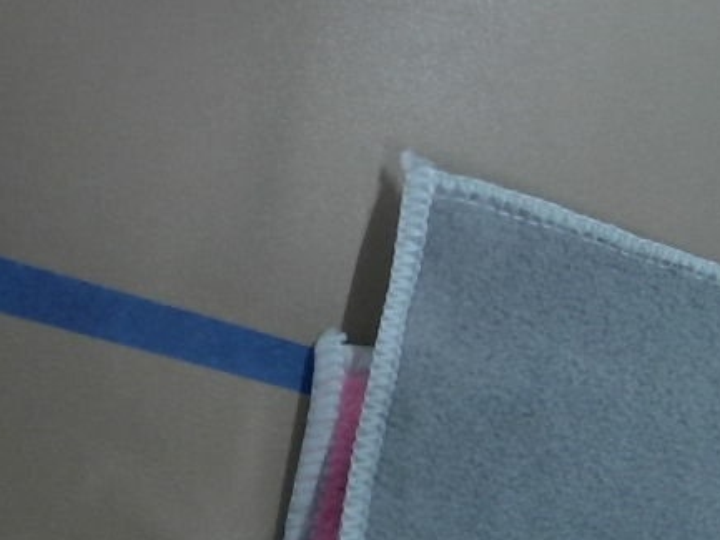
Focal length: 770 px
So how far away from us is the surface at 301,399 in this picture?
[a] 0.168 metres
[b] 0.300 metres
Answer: [a]
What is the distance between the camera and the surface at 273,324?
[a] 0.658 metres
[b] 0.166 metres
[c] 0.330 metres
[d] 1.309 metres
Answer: [b]
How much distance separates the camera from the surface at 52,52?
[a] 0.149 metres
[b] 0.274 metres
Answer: [a]
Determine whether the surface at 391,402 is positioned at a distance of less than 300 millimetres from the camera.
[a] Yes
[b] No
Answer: [a]
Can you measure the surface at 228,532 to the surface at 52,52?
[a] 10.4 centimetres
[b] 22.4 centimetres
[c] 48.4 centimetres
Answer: [a]
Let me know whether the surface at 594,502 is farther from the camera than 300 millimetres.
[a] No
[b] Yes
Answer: [a]
